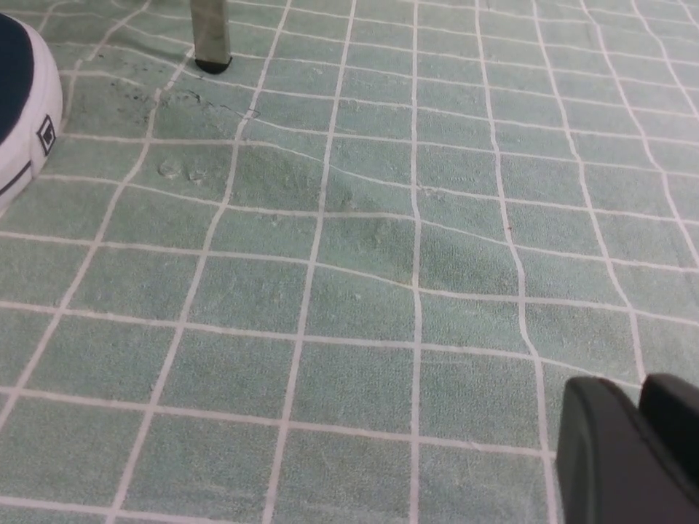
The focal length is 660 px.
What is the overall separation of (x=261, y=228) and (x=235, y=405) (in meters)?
0.095

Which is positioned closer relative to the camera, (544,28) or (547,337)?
(547,337)

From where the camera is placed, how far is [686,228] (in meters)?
0.326

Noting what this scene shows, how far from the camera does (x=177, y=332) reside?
25.1 centimetres

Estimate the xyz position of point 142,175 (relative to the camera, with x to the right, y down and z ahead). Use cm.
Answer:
(-10.0, -4.2, 31.9)

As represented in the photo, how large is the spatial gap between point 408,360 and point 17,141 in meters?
0.195

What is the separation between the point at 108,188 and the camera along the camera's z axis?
0.309 metres

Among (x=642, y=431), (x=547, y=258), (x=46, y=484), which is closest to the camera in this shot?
(x=642, y=431)

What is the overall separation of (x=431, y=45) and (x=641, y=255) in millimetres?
216

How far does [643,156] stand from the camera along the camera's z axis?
0.370 meters

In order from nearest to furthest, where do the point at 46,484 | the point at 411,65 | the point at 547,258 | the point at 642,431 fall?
the point at 642,431 → the point at 46,484 → the point at 547,258 → the point at 411,65

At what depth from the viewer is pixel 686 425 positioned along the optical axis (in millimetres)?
104

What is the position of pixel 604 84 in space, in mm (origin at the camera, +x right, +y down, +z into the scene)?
(165, -115, 430)

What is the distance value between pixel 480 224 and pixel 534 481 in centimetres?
13.2

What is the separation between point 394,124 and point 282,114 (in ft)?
0.206

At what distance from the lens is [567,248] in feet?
1.008

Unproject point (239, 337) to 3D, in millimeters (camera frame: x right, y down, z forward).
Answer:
(-42, 29, 252)

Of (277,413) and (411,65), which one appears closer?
(277,413)

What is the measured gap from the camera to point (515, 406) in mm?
239

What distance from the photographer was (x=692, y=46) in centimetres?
48.3

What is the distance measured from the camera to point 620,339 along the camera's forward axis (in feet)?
0.883

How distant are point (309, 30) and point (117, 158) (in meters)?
0.184

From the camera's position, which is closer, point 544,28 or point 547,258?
point 547,258
